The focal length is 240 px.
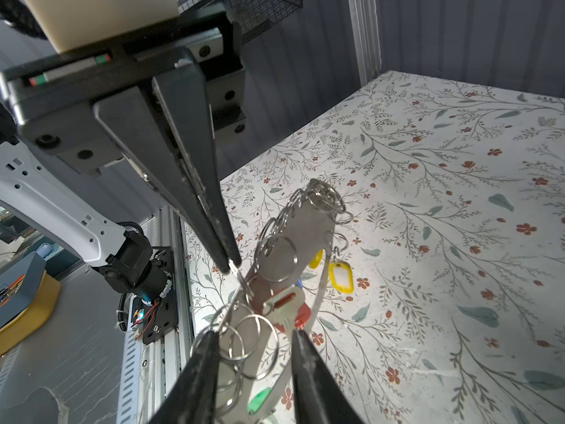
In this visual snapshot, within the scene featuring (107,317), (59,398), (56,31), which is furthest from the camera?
(107,317)

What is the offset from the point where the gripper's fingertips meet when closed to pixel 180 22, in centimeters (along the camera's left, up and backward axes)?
(3.3, 12.7, -0.4)

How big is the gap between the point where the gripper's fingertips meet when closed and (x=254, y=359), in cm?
0.9

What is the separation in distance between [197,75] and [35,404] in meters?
0.664

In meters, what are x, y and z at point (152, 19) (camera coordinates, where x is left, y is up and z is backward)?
(0.054, 0.075, -0.092)

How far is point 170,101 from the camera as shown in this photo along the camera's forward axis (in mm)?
90

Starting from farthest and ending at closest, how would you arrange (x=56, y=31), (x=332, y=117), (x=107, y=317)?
(x=332, y=117), (x=107, y=317), (x=56, y=31)

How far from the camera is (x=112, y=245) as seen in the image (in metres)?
0.364

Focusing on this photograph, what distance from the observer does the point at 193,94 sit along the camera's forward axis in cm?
9.4

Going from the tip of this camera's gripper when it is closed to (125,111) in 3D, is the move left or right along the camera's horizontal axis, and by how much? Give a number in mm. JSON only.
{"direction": "left", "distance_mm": 49}

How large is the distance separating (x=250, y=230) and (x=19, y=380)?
1.925 feet

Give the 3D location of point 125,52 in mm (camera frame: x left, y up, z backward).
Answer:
(65, 62, -90)

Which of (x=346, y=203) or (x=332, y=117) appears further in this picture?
(x=332, y=117)

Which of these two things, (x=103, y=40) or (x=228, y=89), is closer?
(x=103, y=40)

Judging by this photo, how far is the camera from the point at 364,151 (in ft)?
1.744

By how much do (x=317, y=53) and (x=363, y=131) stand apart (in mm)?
289

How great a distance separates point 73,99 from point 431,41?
74.0 cm

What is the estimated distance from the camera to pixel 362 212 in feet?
1.419

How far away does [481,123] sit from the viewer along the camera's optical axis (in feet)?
1.521

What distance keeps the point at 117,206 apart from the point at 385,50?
0.893 meters

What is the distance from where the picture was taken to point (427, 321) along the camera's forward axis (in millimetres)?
301

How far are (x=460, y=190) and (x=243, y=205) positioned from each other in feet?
1.320

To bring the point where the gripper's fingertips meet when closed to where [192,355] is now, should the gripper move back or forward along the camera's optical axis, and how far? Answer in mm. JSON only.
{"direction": "back", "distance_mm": 19}

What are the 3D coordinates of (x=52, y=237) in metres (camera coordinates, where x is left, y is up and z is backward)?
(0.362, -0.038, -0.335)

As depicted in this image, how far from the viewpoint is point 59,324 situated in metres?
0.529

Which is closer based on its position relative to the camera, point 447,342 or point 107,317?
point 447,342

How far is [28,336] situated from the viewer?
0.542 m
